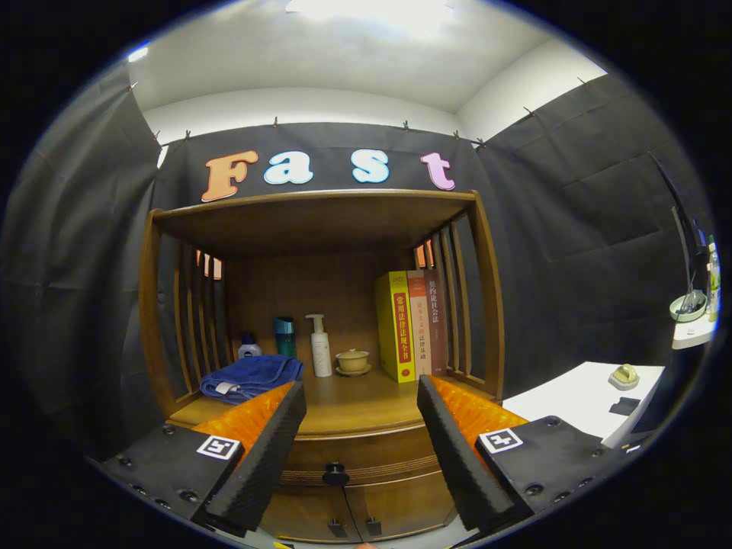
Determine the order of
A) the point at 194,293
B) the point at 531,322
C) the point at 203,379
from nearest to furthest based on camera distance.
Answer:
the point at 203,379 → the point at 194,293 → the point at 531,322

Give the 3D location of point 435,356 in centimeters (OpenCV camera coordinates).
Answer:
(16.6, 22.2, 55.1)

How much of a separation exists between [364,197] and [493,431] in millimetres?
420

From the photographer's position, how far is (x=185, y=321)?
45.2 cm

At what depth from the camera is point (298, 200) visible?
40.1 cm

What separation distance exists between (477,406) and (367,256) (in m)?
0.705

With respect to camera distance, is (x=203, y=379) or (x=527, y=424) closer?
(x=527, y=424)

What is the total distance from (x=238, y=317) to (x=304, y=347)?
228 millimetres

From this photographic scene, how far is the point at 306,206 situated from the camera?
1.395ft

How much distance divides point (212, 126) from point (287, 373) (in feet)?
6.611

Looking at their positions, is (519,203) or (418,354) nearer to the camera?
(418,354)

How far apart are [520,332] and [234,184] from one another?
6.404 ft

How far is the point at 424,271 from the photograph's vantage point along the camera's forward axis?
23.62 inches

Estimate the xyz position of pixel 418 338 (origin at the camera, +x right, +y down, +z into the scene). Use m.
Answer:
(0.122, 0.168, 0.554)

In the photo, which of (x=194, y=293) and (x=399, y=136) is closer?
(x=194, y=293)

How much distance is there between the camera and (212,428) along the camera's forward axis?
70 mm

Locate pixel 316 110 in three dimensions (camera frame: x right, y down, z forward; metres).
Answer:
(-0.404, -1.630, 1.669)

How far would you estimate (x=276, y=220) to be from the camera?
1.536ft

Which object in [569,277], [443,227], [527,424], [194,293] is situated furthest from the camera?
[569,277]

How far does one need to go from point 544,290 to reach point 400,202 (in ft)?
4.231

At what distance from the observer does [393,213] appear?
0.504 metres

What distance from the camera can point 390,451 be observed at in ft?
1.015

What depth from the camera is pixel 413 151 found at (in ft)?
5.166
